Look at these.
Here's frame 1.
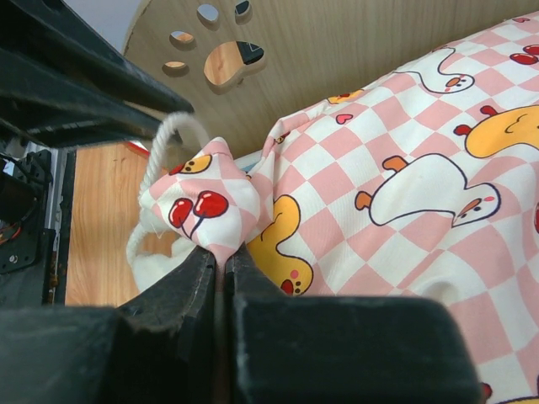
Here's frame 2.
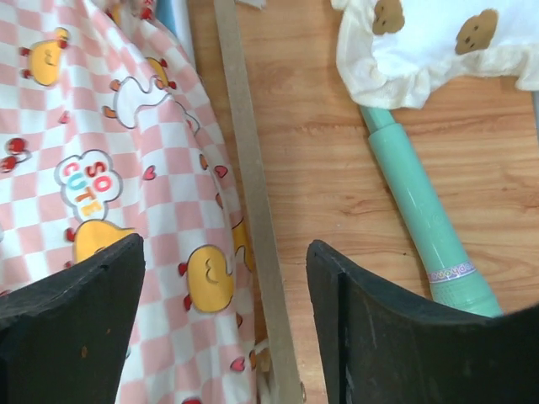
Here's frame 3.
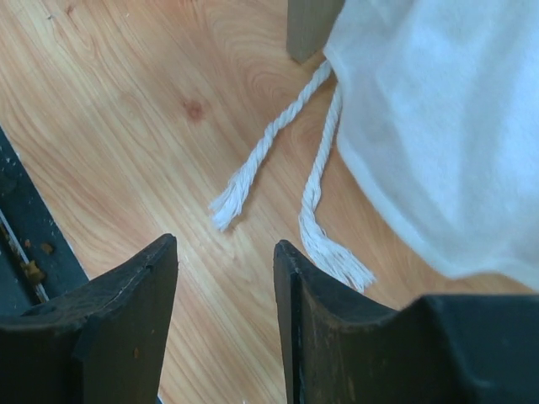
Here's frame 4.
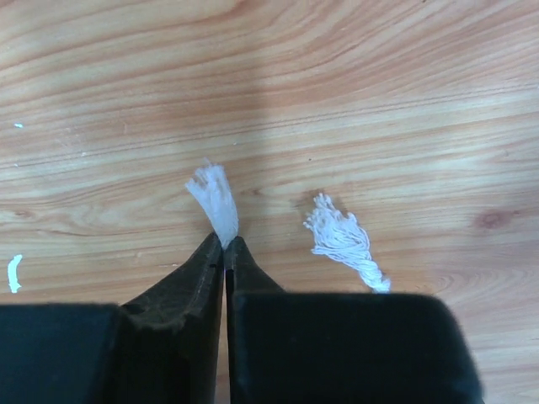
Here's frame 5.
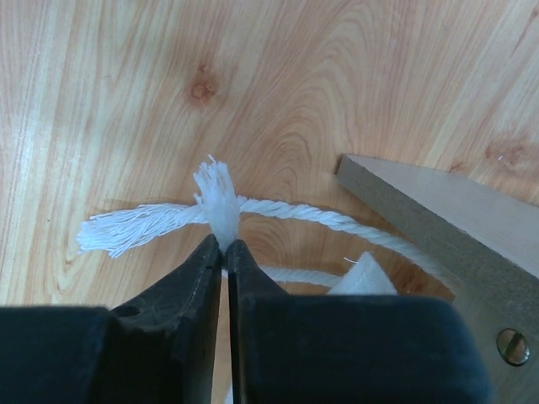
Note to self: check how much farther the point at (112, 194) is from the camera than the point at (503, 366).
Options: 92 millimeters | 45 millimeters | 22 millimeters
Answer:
45 millimeters
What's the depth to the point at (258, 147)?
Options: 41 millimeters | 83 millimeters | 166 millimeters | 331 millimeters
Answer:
166 millimeters
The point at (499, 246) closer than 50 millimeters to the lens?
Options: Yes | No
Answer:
No
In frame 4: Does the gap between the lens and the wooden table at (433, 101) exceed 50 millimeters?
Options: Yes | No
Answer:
Yes
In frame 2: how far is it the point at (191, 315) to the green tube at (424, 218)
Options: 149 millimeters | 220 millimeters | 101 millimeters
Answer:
220 millimeters
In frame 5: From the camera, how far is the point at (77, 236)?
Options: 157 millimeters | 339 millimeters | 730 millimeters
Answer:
157 millimeters
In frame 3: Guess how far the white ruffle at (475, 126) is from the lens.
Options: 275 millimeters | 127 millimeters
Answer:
127 millimeters
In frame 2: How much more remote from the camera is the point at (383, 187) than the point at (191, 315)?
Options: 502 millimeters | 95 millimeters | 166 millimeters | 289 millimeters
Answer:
166 millimeters
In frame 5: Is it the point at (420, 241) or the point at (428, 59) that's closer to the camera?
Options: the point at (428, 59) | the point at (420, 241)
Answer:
the point at (420, 241)
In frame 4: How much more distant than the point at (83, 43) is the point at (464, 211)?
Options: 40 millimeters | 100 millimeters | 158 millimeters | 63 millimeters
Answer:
63 millimeters
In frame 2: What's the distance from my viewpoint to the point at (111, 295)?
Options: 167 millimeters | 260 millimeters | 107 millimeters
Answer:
107 millimeters
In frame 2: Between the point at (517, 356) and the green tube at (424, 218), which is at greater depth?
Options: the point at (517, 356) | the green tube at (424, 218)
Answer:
the green tube at (424, 218)
